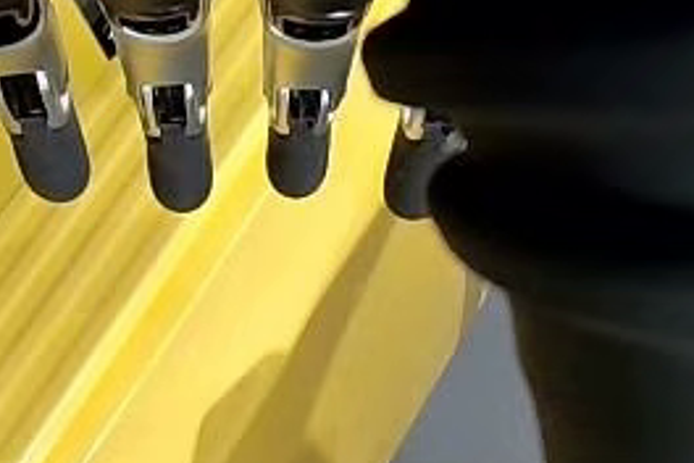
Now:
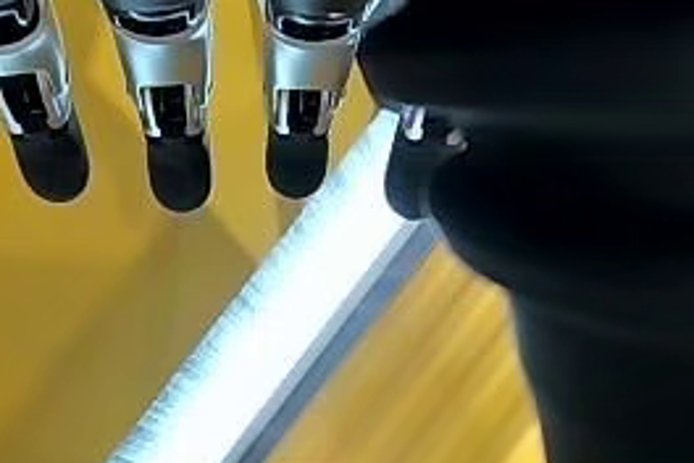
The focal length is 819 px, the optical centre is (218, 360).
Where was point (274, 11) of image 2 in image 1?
on the gripper
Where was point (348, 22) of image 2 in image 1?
on the gripper
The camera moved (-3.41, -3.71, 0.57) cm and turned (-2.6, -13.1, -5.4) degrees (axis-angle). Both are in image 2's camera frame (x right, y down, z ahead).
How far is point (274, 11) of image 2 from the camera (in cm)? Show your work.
Match in image 1: it moves with the camera, so can't triangulate
Estimated depth ≈ 14.1 cm
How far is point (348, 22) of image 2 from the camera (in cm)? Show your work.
Match in image 1: it moves with the camera, so can't triangulate
Estimated depth ≈ 14.0 cm
